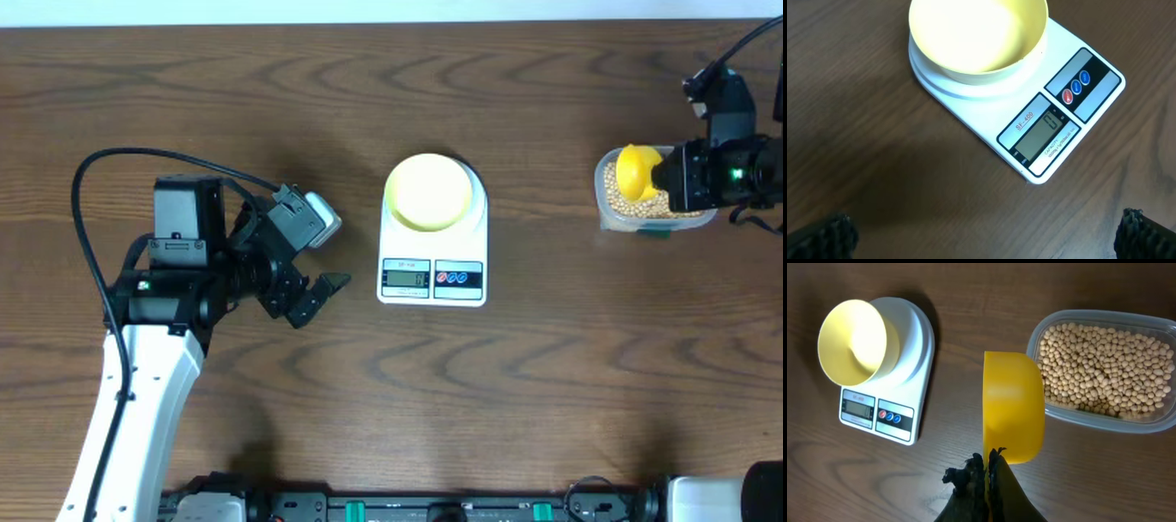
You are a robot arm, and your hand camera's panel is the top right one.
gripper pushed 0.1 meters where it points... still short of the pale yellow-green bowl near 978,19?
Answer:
yes
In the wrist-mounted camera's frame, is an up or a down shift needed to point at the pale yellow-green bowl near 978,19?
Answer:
up
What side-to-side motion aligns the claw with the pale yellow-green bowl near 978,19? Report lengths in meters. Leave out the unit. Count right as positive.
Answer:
-0.009
